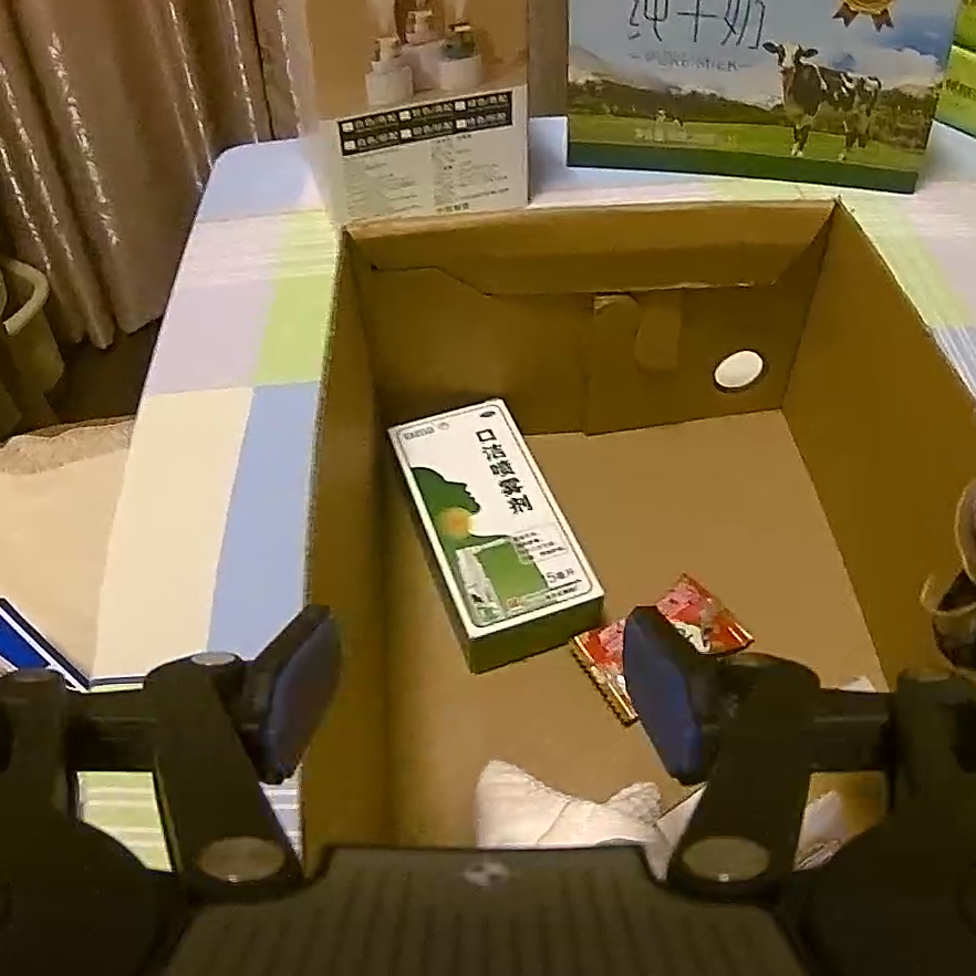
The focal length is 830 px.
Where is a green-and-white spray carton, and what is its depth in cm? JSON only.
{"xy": [495, 533], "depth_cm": 33.3}
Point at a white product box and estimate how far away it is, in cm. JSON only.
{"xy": [412, 63], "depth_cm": 44.7}
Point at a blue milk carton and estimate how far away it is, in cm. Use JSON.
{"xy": [761, 41], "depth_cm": 49.1}
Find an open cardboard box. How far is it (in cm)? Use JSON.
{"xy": [872, 428], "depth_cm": 31.5}
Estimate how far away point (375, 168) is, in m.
0.490
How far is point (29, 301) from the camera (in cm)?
133.7
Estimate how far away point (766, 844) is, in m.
0.062
